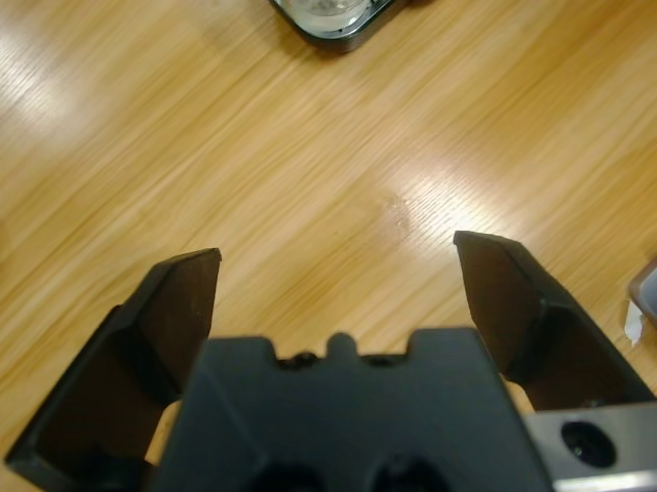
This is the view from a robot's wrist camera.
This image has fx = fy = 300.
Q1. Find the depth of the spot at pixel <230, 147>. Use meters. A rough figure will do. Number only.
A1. 0.22

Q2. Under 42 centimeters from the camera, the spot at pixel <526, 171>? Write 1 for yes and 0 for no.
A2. 1

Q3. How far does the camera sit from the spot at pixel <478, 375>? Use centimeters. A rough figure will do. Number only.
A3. 5

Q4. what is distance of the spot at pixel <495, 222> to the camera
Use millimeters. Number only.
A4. 237

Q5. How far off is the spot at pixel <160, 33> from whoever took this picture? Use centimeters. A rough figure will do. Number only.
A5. 22

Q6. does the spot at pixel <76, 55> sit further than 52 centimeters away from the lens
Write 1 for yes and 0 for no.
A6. 0

